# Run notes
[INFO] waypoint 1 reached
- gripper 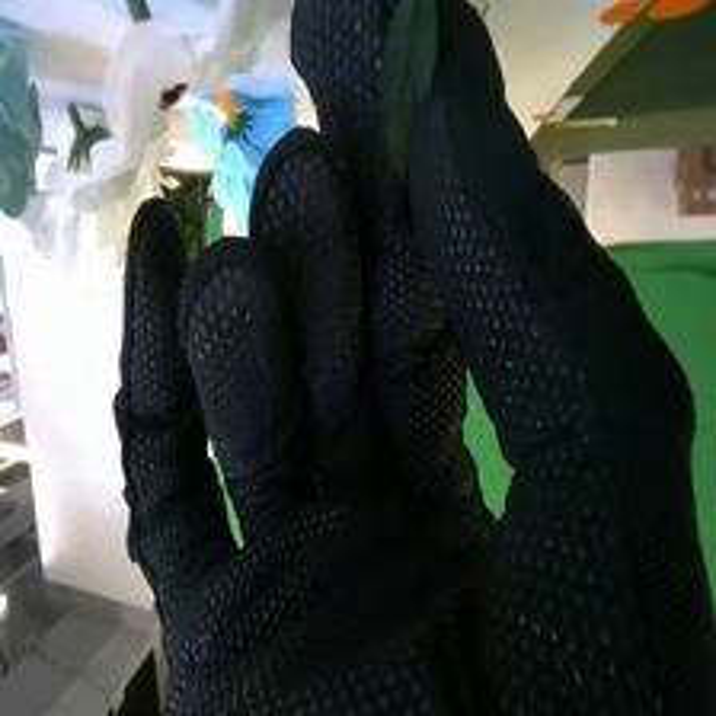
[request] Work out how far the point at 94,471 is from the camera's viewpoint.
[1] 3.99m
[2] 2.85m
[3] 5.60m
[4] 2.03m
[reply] [2] 2.85m
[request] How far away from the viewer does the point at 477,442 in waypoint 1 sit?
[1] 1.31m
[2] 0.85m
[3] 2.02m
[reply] [2] 0.85m
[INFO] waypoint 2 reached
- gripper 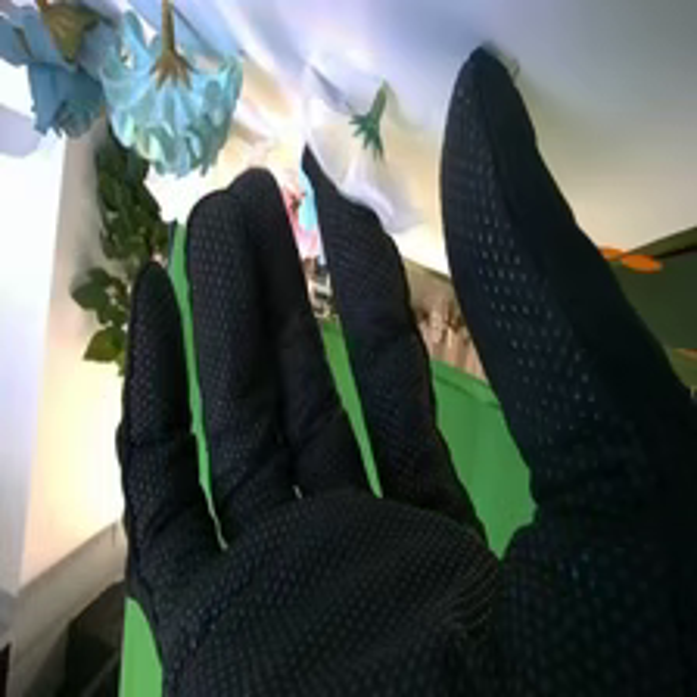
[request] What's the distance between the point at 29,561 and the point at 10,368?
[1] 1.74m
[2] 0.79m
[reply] [2] 0.79m
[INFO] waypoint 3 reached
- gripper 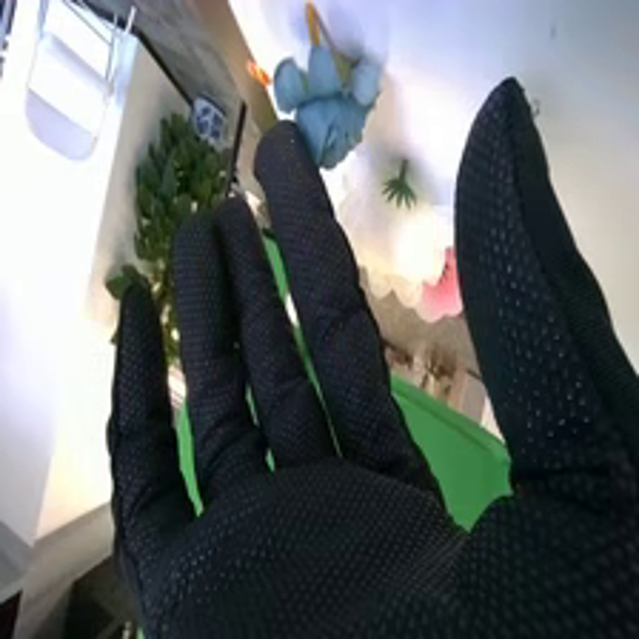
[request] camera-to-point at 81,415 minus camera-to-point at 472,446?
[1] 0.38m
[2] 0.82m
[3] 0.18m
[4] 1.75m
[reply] [4] 1.75m
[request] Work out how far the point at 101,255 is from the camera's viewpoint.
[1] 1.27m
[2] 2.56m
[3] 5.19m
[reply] [2] 2.56m
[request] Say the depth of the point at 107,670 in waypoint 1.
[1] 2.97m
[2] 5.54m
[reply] [1] 2.97m
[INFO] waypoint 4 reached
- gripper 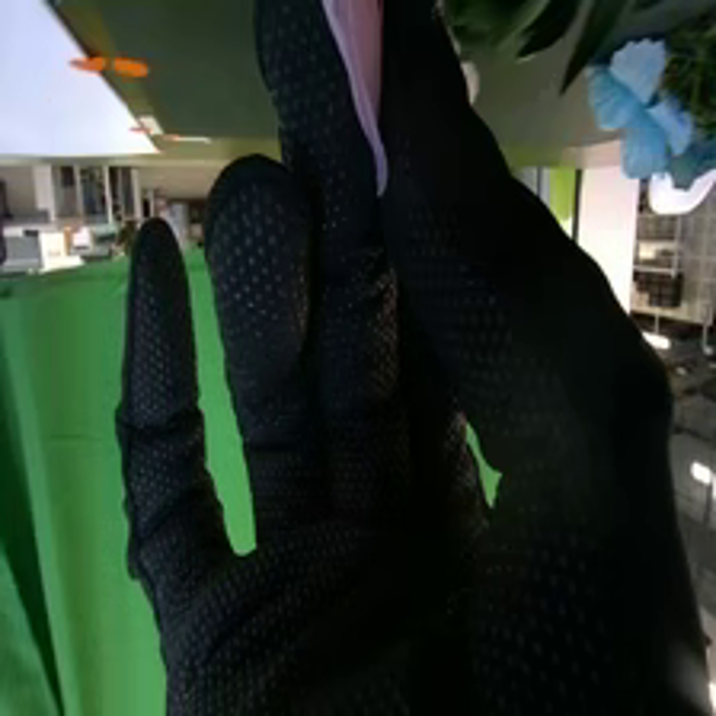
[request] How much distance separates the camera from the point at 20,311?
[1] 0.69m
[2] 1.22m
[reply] [1] 0.69m
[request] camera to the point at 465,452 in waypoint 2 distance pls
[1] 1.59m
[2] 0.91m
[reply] [2] 0.91m
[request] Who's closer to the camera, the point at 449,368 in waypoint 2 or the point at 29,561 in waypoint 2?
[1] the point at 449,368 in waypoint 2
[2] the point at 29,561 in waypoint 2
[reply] [1] the point at 449,368 in waypoint 2
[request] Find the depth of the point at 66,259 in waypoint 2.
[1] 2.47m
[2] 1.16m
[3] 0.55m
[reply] [1] 2.47m
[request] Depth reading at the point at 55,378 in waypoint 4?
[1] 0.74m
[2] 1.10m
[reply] [1] 0.74m
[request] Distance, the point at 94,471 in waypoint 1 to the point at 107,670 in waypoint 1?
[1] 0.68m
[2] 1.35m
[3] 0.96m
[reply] [3] 0.96m
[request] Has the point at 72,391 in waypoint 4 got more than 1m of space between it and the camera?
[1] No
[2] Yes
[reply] [1] No
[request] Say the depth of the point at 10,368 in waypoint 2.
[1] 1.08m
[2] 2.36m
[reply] [2] 2.36m
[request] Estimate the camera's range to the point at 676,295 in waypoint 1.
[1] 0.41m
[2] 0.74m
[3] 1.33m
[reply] [2] 0.74m
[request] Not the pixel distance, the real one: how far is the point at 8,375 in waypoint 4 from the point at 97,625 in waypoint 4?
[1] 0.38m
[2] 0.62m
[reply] [1] 0.38m
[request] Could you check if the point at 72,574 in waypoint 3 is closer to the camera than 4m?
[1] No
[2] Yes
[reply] [2] Yes
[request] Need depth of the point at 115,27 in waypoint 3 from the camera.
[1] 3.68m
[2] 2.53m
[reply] [2] 2.53m
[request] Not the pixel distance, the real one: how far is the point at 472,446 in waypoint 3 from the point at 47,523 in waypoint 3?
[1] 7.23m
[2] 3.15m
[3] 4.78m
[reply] [2] 3.15m
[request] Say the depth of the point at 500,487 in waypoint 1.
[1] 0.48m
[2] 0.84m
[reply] [2] 0.84m
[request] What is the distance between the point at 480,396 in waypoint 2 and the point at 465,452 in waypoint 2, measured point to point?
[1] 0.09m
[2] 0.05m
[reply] [1] 0.09m
